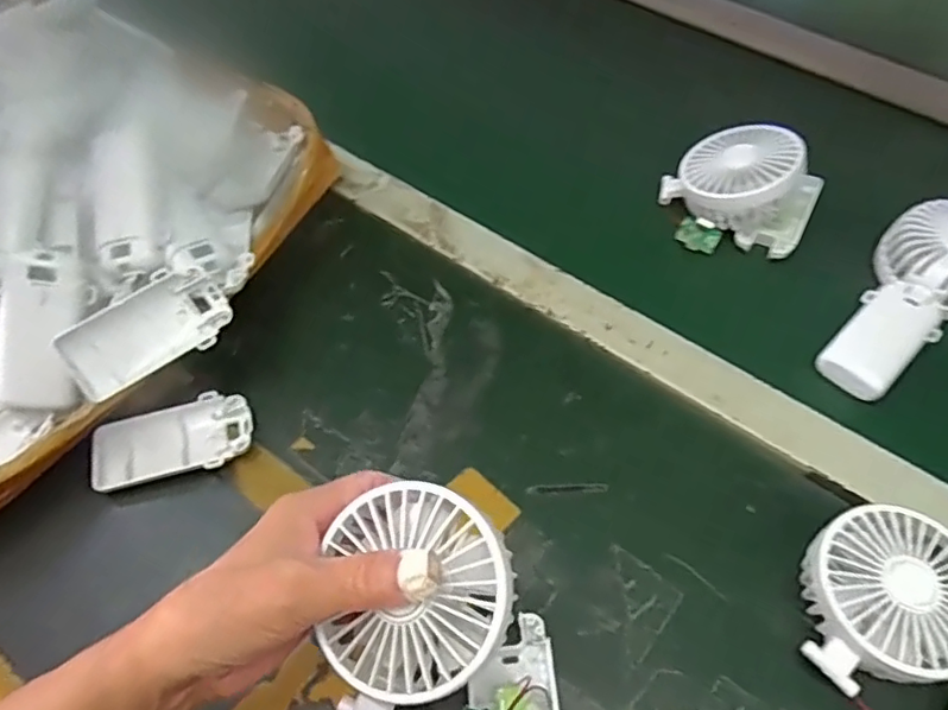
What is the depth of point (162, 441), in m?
0.427
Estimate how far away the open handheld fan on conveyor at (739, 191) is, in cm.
52.4
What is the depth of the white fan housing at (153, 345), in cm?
41.9
